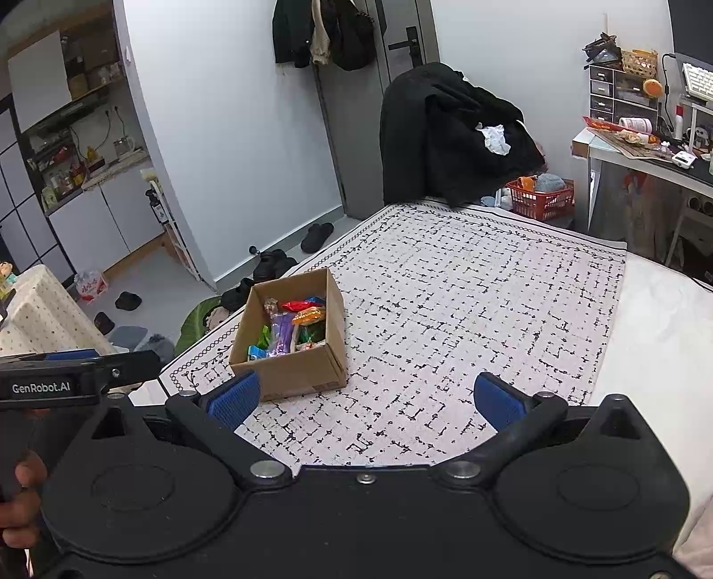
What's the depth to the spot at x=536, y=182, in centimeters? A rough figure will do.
80 cm
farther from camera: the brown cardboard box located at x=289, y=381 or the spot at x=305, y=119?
The spot at x=305, y=119
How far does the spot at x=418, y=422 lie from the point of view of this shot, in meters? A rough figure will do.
0.40 m
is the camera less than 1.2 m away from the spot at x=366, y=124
No
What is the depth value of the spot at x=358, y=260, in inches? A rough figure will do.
29 in
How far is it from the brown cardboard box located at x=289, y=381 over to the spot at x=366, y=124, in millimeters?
1441 mm
